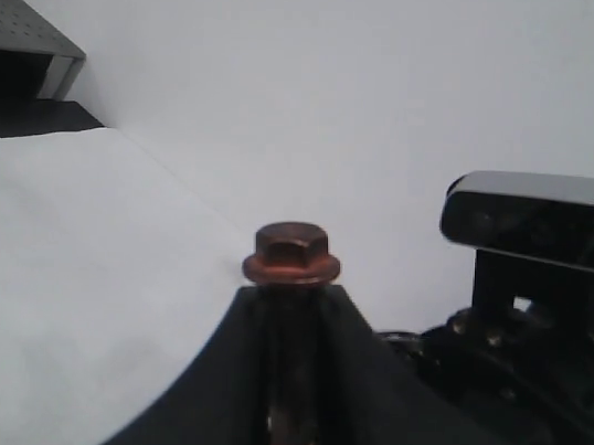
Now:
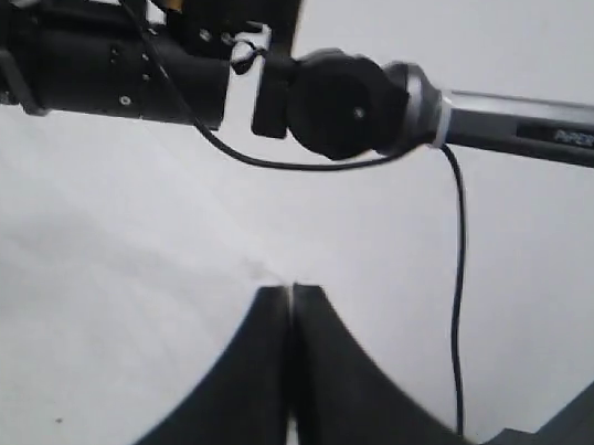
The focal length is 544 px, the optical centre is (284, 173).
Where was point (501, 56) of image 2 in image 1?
[507, 40]
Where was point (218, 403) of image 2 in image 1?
on the gripper
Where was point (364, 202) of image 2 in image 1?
[371, 218]
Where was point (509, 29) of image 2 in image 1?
[513, 7]
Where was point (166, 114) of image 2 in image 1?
moved
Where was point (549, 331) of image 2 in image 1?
hidden
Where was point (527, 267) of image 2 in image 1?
hidden
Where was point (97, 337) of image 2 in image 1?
out of view
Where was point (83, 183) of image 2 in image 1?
[49, 268]
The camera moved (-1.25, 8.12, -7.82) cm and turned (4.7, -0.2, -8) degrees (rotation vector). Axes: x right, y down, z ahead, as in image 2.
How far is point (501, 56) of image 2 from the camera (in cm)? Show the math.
In image 1: (507, 40)
Lens distortion: small
Corrected for the turn = (507, 40) rotated by (-4.7, 0.2, 8) degrees = (519, 118)
Shift in y = 118 − 56 = 62 px
Pixels from centre = 118 − 173 = -55 px
Depth = (focal length × move down − pixels from centre × move ahead) / shift = (544 × 8.12 − (-55) × (-7.82)) / 62 = (4417.28 − 430.1) / 62 = 3987.18 / 62 = 64.3 cm
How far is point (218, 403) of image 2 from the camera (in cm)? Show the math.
In image 1: it moves with the camera, so can't triangulate
Estimated depth ≈ 7.3 cm
